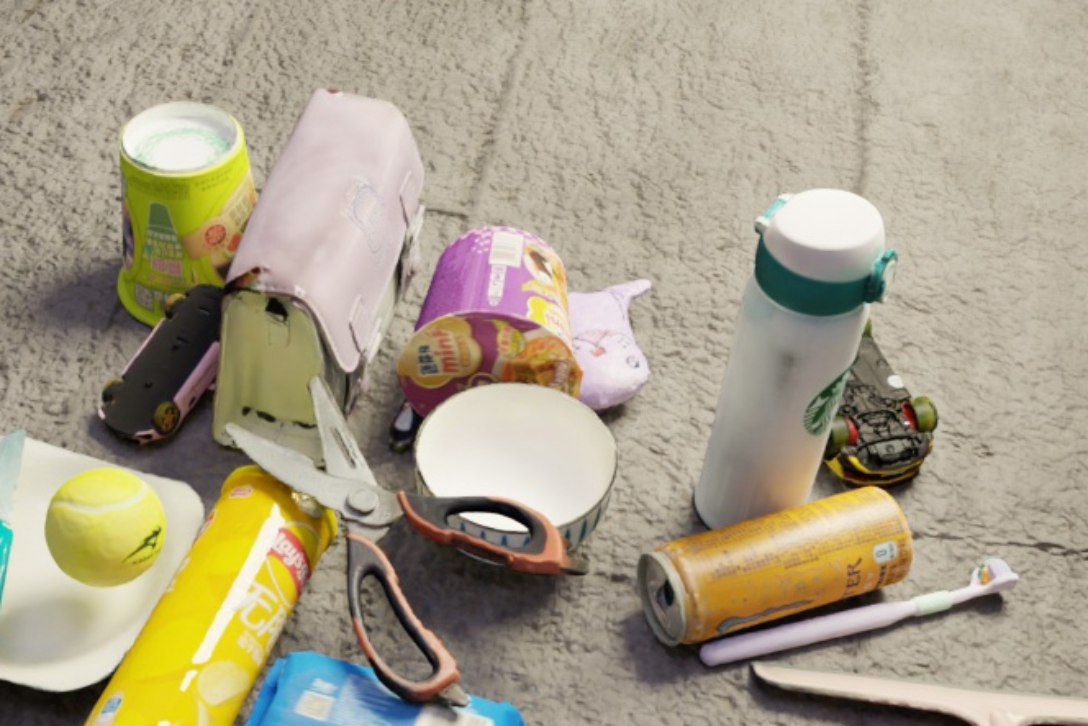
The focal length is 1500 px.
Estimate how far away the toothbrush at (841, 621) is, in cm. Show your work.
Edges: (703, 663), (1013, 571)
Real size across the view ≈ 18.2 cm
Size in the image = √((1013 - 703)² + (663 - 571)²) = 323 px
Distance from the camera = focal length · real size / size in the image = 1500 · 18.2 / 323 = 84.5 cm
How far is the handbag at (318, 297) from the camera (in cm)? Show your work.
Edges: (361, 95), (223, 447)
Real size across the view ≈ 23.8 cm
Size in the image = √((361 - 223)² + (447 - 95)²) = 378 px
Distance from the camera = focal length · real size / size in the image = 1500 · 23.8 / 378 = 94.4 cm
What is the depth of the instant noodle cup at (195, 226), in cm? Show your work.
Edges: (160, 104), (155, 324)
Real size across the view ≈ 14.7 cm
Size in the image = √((160 - 155)² + (324 - 104)²) = 220 px
Distance from the camera = focal length · real size / size in the image = 1500 · 14.7 / 220 = 100.2 cm
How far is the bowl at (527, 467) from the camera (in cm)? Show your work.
Edges: (413, 465), (617, 465)
Real size across the view ≈ 11.9 cm
Size in the image = 617 - 413 = 204 px
Distance from the camera = focal length · real size / size in the image = 1500 · 11.9 / 204 = 87.5 cm
